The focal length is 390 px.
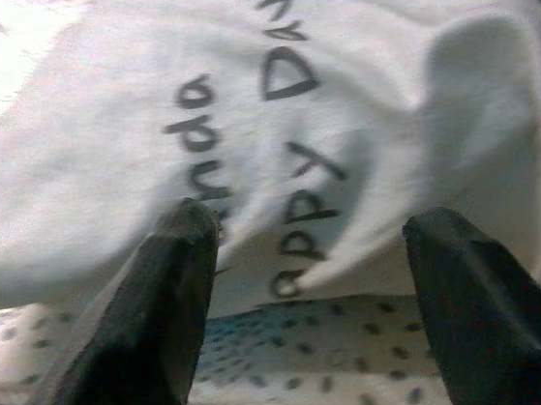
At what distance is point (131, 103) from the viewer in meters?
0.160

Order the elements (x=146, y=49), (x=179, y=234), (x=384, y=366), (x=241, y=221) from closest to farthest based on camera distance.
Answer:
(x=179, y=234), (x=241, y=221), (x=146, y=49), (x=384, y=366)

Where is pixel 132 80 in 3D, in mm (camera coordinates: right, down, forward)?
(-57, -50, 165)

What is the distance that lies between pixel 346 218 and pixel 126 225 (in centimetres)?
8.1

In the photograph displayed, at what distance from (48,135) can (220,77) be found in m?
0.081

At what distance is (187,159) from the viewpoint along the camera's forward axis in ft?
0.478

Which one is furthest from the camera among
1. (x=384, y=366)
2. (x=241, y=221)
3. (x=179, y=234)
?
(x=384, y=366)

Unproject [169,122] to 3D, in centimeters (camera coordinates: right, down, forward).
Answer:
(-3.8, -3.0, 15.1)

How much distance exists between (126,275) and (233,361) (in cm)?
15.0

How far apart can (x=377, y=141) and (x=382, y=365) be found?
0.402 feet

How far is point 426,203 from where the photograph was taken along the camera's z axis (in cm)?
13.1

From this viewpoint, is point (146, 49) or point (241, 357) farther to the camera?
point (241, 357)

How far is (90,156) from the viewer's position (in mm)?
159

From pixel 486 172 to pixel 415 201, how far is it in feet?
0.077

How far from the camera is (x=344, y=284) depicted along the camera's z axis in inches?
6.28

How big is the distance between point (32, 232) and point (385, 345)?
0.564 ft

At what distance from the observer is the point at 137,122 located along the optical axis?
0.156 meters

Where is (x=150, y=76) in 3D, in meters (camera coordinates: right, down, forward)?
(-0.049, -0.051, 0.162)

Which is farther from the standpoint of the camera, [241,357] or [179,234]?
[241,357]

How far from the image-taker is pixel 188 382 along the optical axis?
0.078 m

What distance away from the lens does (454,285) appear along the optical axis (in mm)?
75

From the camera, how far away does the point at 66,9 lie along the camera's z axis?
0.676 metres

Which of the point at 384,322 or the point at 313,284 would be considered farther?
the point at 384,322
